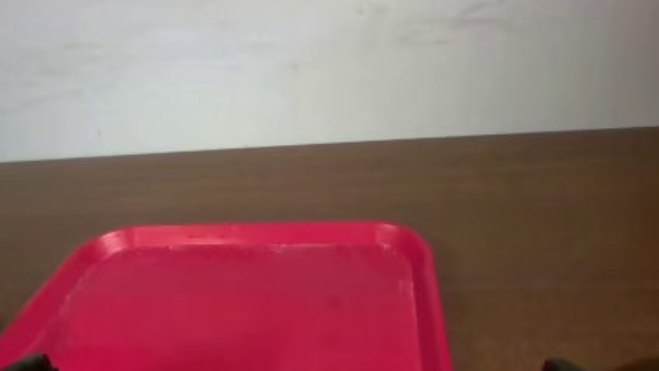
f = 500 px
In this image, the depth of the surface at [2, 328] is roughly 36.3 cm.
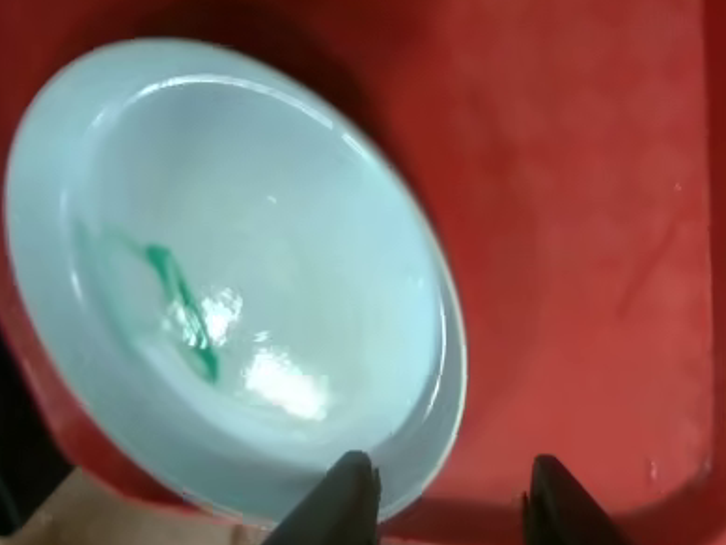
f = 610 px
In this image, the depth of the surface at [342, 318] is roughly 21.9 cm.
